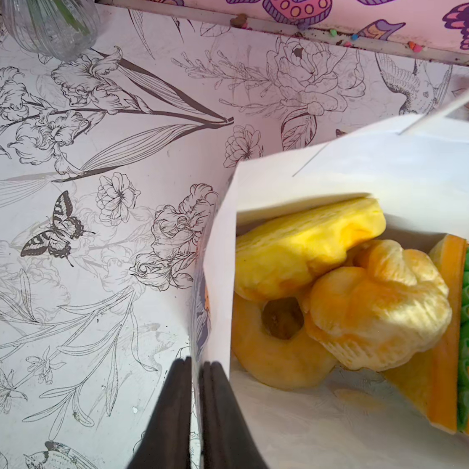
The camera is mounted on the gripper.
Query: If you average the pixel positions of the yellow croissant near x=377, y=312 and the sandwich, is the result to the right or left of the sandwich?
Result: left
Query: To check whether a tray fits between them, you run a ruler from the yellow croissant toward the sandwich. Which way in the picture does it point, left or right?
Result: right
